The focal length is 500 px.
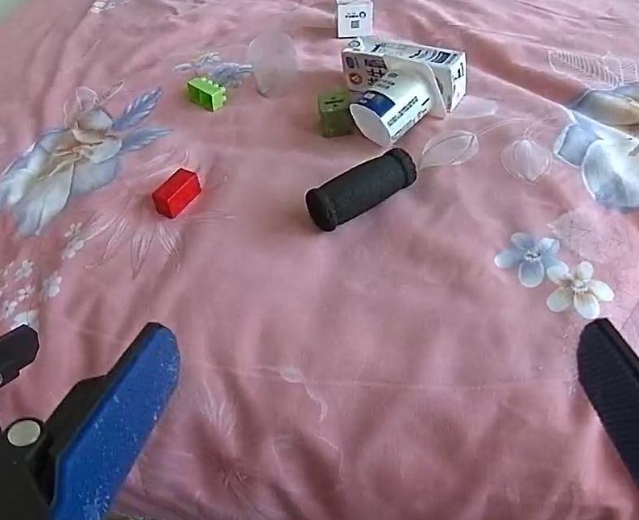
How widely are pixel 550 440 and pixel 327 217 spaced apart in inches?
8.07

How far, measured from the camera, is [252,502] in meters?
0.294

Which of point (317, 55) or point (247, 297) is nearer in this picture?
point (247, 297)

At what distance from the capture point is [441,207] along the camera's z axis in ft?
1.149

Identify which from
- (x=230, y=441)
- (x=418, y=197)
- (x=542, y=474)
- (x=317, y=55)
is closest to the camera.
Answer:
(x=542, y=474)

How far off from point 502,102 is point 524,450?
31.5 cm

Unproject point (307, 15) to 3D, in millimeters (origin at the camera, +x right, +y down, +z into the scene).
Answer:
(-23, -335, 625)

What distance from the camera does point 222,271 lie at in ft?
1.130

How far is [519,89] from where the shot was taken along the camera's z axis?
1.433ft

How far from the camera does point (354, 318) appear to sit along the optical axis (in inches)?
12.04

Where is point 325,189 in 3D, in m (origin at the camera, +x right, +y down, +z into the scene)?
(0.004, -0.050, 0.345)

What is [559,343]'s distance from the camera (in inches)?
10.48

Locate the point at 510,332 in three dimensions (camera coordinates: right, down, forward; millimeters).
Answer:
(112, 45, 277)

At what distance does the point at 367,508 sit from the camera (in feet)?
0.894

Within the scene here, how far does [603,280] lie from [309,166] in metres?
0.250

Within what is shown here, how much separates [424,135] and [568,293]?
19.6 centimetres

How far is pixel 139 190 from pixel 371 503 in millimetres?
318

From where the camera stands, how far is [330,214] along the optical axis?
33.9 centimetres

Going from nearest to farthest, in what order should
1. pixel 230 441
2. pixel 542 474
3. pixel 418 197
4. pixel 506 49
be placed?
pixel 542 474 < pixel 230 441 < pixel 418 197 < pixel 506 49

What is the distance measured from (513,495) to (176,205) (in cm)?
32.6

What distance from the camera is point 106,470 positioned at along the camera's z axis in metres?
0.084

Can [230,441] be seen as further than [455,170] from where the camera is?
No

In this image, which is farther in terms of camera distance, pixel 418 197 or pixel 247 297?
pixel 418 197
